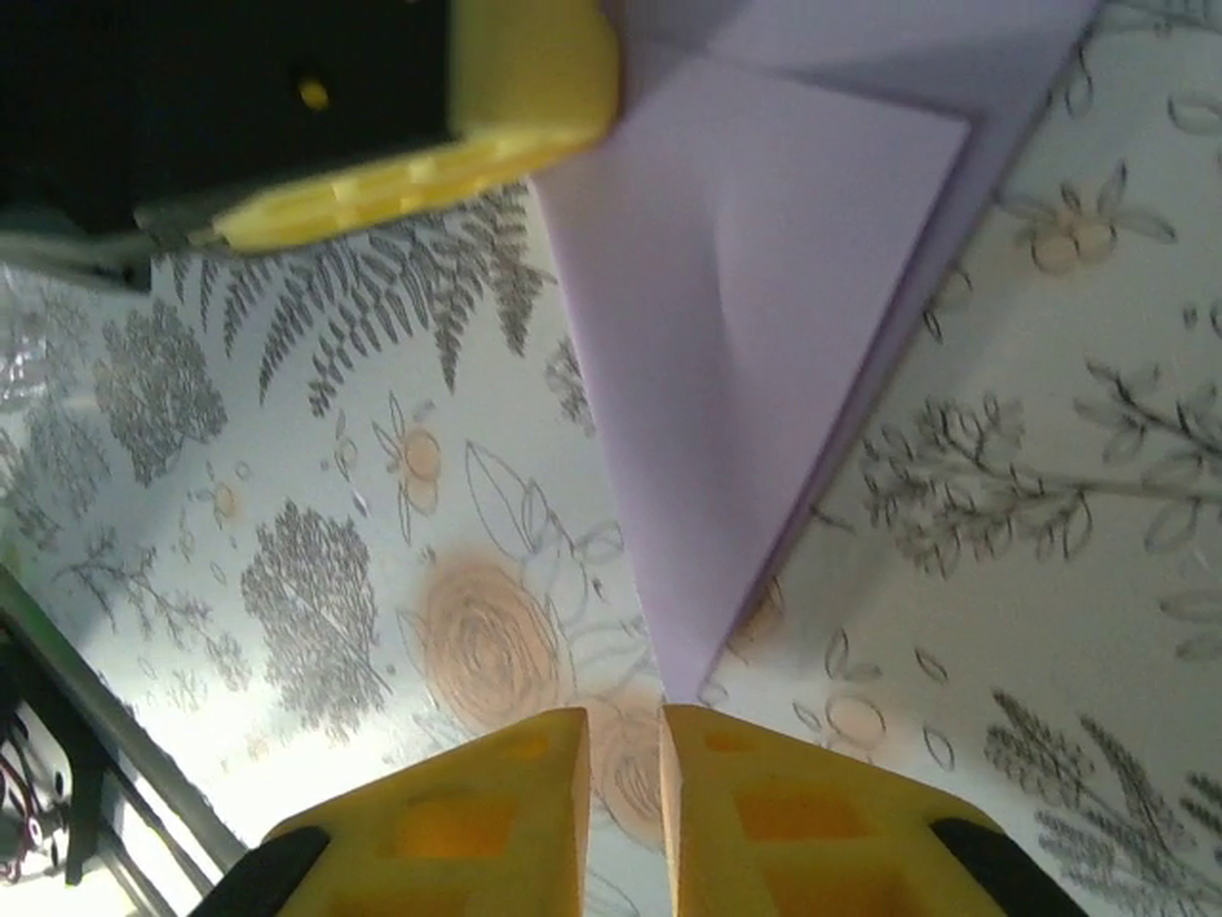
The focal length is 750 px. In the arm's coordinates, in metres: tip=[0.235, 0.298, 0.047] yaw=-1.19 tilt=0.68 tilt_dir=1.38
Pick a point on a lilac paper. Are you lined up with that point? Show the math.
Lilac paper: pixel (736, 234)
Going straight down, the gripper lands at: (742, 658)
Error right in the picture ≈ 0.000 m
Error up in the picture ≈ 0.067 m
Picture right, in the arm's axes = (cos(yaw), sin(yaw)) = (cos(-1.19), sin(-1.19)) = (0.372, -0.928)
Picture up, in the arm's axes = (-sin(yaw), cos(yaw)) = (0.928, 0.372)
Move = error right · picture right + error up · picture up = 0.000 · (0.372, -0.928) + 0.067 · (0.928, 0.372) = (0.062, 0.025) m
Target = tip + move = (0.235, 0.298) + (0.062, 0.025) = (0.297, 0.323) m
Length of the move = √(0.062² + 0.025²) = 0.067 m
Lined up (within 0.02 m)? 0.067 ≥ 0.02, so no
